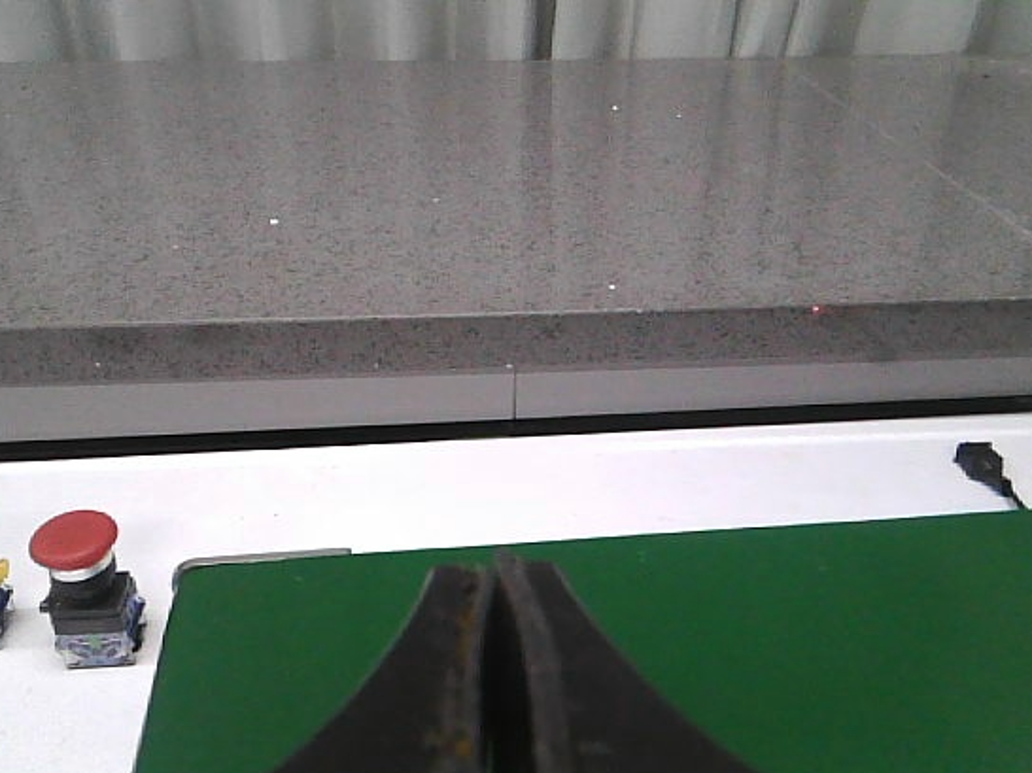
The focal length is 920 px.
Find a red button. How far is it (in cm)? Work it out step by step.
Location: (76, 539)
Edges: (31, 540), (114, 540)
Span in pixels = 114 - 31 = 83 px
True span ≈ 3.7 cm
Depth = focal length × true span / span in pixels = 920 × 3.7 / 83 = 41.0 cm
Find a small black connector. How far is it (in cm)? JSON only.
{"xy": [980, 458], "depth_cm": 58.7}
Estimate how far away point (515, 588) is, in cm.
10.6
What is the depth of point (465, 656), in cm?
9.0
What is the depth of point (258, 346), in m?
0.57
